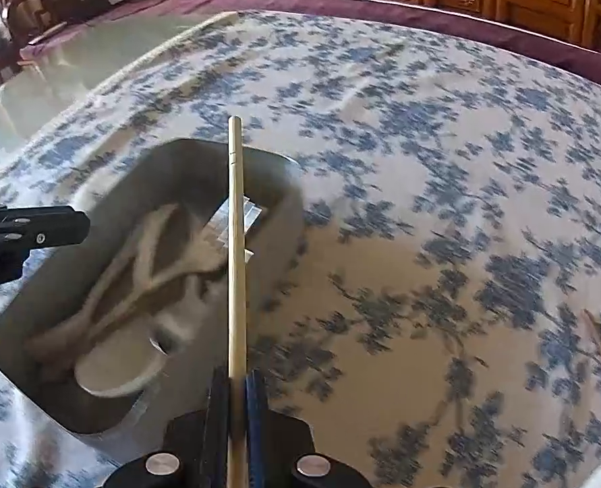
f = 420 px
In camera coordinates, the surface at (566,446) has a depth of 181 mm.
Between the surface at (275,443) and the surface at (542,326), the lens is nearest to the surface at (275,443).
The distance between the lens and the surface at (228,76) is 494 mm.
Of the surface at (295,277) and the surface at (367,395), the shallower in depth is the surface at (367,395).
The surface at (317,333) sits 243 mm from the camera.
